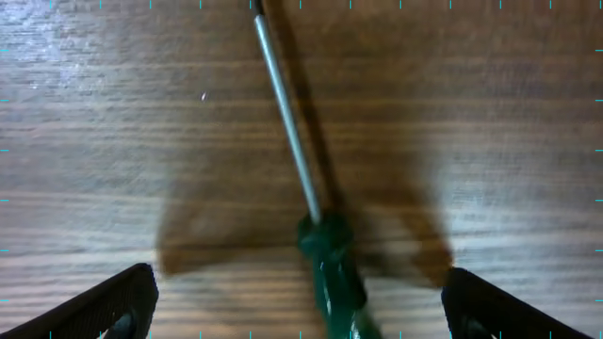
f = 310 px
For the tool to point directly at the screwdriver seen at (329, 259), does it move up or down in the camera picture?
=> Up.
